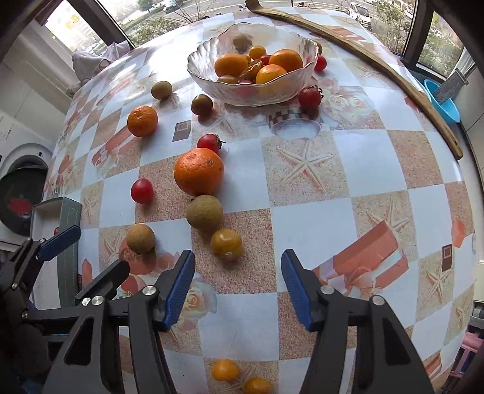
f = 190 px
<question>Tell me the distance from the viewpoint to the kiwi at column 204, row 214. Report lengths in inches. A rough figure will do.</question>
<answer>It's about 5 in away.</answer>
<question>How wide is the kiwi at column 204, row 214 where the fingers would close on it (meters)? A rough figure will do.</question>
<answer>Best guess: 0.03 m.</answer>
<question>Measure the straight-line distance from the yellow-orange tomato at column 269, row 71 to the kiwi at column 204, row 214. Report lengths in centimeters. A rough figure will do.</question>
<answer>Roughly 13 cm.</answer>
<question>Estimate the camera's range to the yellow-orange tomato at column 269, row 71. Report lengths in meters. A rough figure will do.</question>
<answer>The yellow-orange tomato at column 269, row 71 sits about 0.13 m away.</answer>
